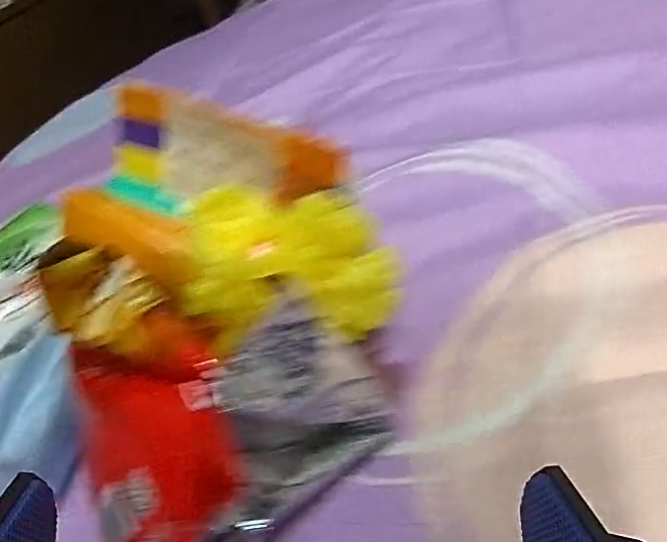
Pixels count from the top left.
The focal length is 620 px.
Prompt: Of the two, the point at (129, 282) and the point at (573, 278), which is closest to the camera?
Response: the point at (129, 282)

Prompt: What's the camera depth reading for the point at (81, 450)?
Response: 7.5 in

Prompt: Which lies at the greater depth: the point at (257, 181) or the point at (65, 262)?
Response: the point at (257, 181)

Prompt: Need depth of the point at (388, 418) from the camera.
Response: 6.6 in

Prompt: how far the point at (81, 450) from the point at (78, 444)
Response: 0.1 in

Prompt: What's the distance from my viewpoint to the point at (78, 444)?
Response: 7.5 in

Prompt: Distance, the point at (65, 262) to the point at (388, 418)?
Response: 3.9 in

